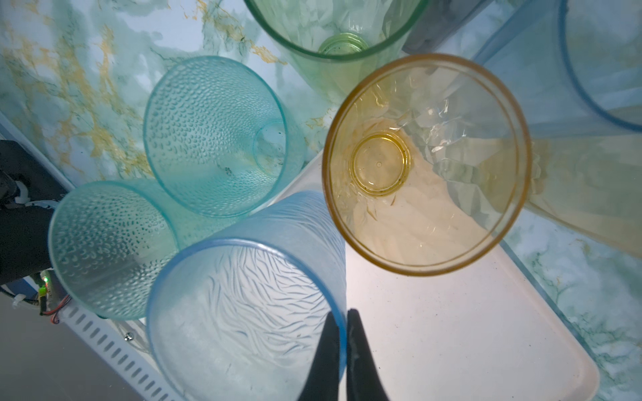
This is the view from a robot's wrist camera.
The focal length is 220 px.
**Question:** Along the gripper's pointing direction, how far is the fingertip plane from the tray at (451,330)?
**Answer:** approx. 0.103 metres

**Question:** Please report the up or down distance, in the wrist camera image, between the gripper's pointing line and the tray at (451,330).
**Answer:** 0.153 metres down

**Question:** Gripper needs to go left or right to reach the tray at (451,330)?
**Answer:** right

